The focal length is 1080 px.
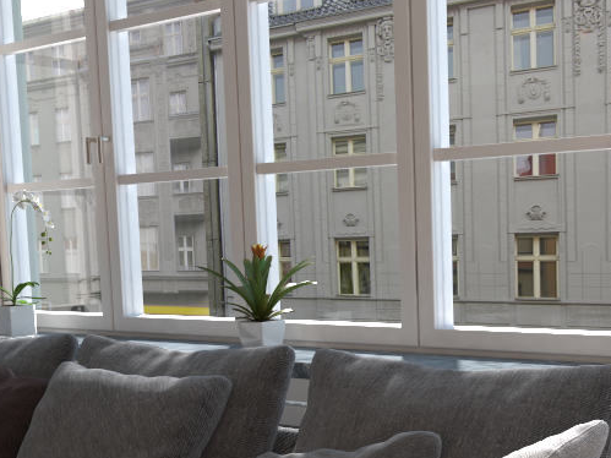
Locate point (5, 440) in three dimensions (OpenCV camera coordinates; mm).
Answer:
(-831, 589, 3045)

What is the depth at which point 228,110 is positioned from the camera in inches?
141

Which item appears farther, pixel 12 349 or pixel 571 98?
pixel 571 98

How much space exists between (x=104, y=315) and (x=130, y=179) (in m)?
0.51

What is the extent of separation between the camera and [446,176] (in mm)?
35755

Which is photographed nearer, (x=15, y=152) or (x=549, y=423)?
(x=549, y=423)

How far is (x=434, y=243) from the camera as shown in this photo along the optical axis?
3.06m

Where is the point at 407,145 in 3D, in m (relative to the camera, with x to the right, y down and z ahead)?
(0.29, -0.24, 3.11)

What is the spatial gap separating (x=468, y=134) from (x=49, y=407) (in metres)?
60.8

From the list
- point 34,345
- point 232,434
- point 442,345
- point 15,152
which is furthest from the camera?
point 15,152

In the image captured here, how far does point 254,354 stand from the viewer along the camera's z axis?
2.75 metres

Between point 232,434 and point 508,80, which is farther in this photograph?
point 508,80

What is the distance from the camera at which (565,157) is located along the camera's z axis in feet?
195

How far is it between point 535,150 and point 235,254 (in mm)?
1148

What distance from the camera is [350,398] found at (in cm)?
242

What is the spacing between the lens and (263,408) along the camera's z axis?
8.73ft

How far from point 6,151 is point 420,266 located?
20.4 metres

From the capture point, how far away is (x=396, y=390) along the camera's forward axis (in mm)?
2371

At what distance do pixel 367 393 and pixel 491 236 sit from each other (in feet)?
198

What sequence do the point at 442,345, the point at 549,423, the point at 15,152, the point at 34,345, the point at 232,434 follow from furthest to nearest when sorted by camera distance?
the point at 15,152, the point at 34,345, the point at 442,345, the point at 232,434, the point at 549,423

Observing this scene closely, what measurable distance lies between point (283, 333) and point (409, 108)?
77cm

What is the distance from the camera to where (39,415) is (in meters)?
2.95

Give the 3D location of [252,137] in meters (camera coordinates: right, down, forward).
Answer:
(-0.16, -0.28, 3.52)
